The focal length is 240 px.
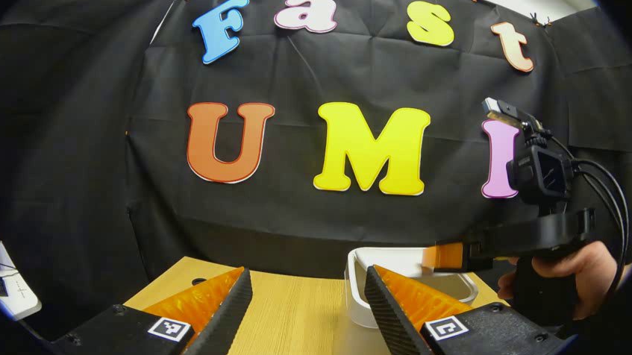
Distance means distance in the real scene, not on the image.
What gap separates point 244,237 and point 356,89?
60.7 centimetres

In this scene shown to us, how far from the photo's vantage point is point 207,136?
0.67m

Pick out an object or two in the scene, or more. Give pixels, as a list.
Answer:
- white bin (360, 324)

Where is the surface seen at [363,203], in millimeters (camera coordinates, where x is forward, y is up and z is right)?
(682, -85, 139)

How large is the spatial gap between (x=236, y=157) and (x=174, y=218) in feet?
1.05

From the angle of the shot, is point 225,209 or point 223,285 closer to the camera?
point 223,285

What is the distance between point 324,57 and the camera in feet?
2.16

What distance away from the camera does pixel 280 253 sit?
68.6cm

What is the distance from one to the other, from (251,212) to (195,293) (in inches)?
23.60

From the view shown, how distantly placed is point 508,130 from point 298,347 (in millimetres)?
909

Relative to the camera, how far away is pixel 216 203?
67.9 cm

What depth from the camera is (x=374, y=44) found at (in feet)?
2.13

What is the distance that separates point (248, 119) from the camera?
2.221 ft

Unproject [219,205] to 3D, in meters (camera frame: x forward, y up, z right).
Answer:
(0.680, -0.098, -0.292)

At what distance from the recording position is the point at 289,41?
658 mm

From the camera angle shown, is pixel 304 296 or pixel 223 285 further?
pixel 304 296

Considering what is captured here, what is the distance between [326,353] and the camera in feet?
1.18

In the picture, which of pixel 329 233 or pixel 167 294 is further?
pixel 329 233
